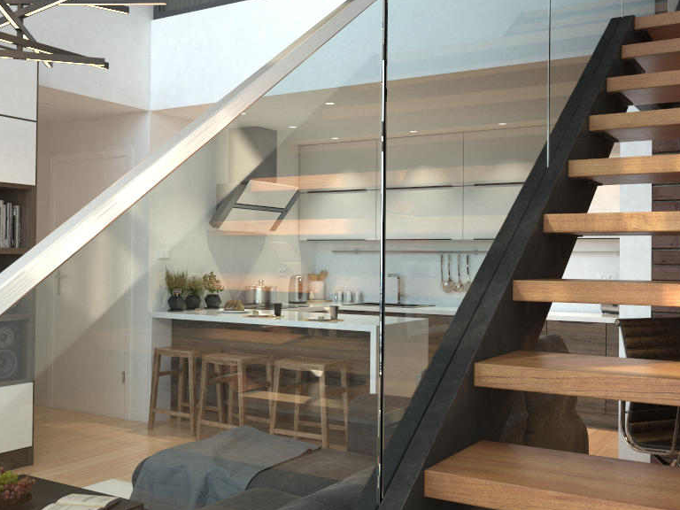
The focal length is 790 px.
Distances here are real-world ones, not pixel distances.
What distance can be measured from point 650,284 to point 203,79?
4536mm

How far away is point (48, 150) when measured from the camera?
661cm

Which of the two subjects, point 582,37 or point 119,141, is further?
point 119,141

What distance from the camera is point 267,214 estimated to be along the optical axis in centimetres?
112

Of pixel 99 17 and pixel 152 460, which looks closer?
pixel 152 460

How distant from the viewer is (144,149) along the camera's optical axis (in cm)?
603

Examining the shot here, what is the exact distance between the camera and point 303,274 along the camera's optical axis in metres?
1.20

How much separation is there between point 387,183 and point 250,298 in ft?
1.50

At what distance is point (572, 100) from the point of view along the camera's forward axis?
8.42 feet

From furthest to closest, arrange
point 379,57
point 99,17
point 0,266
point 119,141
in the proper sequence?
point 119,141 → point 99,17 → point 0,266 → point 379,57

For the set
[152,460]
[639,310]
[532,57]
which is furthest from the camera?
[639,310]

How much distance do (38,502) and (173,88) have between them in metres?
5.41

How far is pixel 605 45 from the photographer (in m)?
2.97

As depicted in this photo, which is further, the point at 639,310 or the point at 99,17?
the point at 99,17

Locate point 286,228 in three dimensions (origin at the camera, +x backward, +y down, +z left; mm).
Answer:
(-1162, -39, 80)

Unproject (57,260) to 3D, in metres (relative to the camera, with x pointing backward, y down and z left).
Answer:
(-0.80, 0.01, 0.29)

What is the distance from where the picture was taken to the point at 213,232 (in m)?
1.02

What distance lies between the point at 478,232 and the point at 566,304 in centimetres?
521

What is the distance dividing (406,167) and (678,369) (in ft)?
2.32

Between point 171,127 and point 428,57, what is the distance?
4.91 meters

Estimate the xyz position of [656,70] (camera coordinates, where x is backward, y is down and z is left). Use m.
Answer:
(-3.19, -0.74, -1.27)

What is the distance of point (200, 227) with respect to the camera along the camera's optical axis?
1.00 metres

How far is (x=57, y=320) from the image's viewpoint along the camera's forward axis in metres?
0.80
